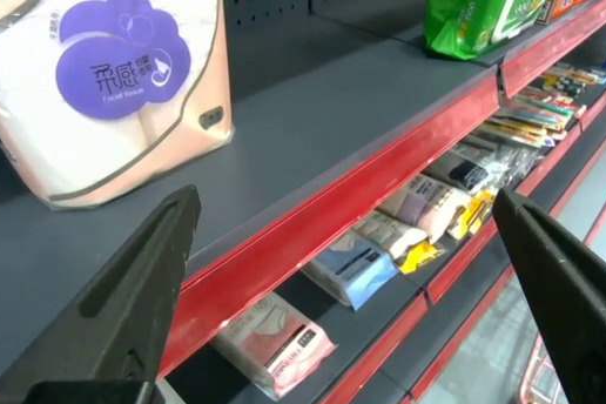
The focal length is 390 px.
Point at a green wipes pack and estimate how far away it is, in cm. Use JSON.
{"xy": [468, 24], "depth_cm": 43.6}
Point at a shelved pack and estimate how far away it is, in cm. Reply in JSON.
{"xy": [92, 76], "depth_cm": 22.1}
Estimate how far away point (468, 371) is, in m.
1.146
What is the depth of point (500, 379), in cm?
114.0
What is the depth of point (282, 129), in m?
0.342
